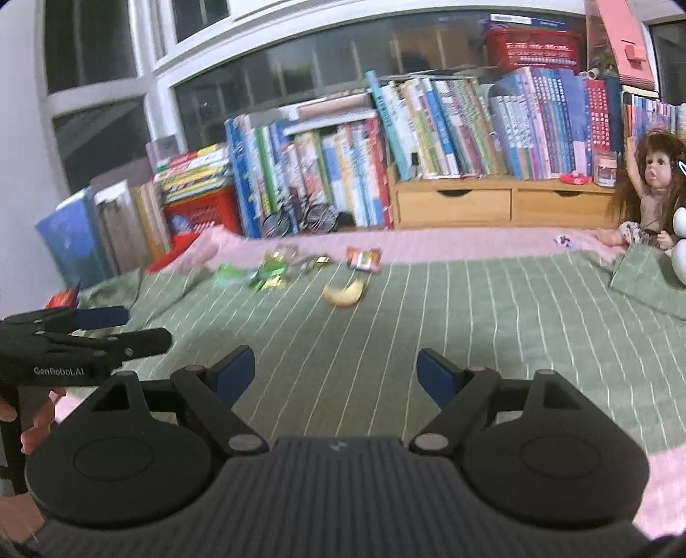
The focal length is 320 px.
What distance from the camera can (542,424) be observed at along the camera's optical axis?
52mm

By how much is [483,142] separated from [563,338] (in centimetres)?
44.6

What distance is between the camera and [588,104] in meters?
0.416

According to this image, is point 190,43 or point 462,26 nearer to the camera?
point 462,26

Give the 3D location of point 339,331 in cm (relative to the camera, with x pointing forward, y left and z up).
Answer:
(37.7, -0.1, -6.9)

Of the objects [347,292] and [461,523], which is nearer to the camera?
[461,523]

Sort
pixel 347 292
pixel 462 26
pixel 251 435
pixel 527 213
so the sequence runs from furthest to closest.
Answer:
1. pixel 462 26
2. pixel 527 213
3. pixel 347 292
4. pixel 251 435

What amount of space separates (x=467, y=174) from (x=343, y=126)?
0.882 feet

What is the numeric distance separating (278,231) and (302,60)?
53.1 cm

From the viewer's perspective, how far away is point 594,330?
0.898 ft

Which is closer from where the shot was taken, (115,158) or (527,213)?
(527,213)

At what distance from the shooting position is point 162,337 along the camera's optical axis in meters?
0.187

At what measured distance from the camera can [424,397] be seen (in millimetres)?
269

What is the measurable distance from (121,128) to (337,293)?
88.8 centimetres

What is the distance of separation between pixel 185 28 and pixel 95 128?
44.9 cm

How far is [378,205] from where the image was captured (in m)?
0.668

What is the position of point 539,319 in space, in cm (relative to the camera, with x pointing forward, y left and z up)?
(31.8, -23.6, -5.4)

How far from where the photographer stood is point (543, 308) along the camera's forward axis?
0.331 metres

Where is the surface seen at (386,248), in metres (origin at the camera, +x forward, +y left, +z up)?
(0.563, -0.085, 0.045)

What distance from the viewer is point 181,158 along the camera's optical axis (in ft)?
2.299

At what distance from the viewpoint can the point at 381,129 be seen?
584 mm

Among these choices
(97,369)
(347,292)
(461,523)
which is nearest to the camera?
(461,523)

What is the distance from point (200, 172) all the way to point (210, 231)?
0.480 feet
